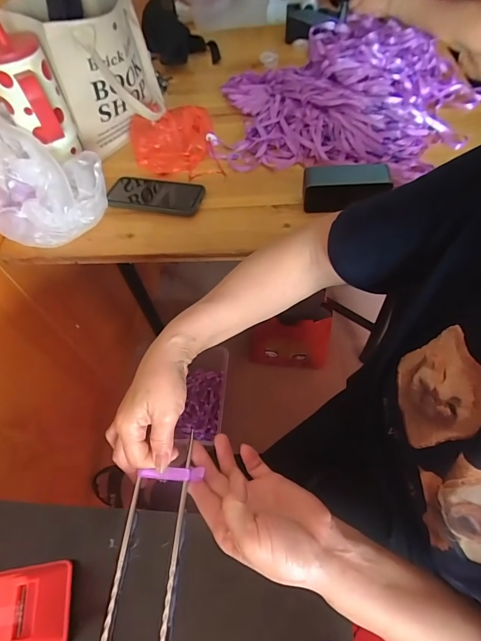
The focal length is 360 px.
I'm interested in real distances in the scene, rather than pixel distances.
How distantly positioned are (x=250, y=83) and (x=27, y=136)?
0.474 metres

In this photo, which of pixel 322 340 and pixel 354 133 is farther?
pixel 322 340

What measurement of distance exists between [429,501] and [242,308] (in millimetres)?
245

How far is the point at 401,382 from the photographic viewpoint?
341mm

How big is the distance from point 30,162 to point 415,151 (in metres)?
0.648

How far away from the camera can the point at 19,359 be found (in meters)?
0.690

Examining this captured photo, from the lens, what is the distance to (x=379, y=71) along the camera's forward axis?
705 millimetres

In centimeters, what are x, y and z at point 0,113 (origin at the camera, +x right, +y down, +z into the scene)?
(-39.1, -33.6, 59.1)

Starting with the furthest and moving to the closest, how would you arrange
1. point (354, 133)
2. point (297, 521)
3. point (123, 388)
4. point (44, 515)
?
point (123, 388)
point (354, 133)
point (44, 515)
point (297, 521)

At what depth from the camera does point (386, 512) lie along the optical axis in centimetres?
45.5

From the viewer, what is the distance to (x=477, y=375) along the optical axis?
26.6 centimetres

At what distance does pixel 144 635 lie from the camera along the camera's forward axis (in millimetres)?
298

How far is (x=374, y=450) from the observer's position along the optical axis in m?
0.500

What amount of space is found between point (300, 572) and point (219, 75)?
98.6 centimetres

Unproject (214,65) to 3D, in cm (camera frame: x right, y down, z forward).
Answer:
(-6.5, -63.6, 90.7)

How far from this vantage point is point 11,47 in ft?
1.677

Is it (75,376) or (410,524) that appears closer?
(410,524)

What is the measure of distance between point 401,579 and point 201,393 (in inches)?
36.16

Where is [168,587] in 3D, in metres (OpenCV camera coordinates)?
(-0.062, 0.231, 0.314)

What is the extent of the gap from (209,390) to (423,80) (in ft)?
3.203

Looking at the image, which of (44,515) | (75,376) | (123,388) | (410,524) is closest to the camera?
(44,515)

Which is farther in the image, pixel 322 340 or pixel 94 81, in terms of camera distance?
pixel 322 340

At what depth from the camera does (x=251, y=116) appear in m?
0.756
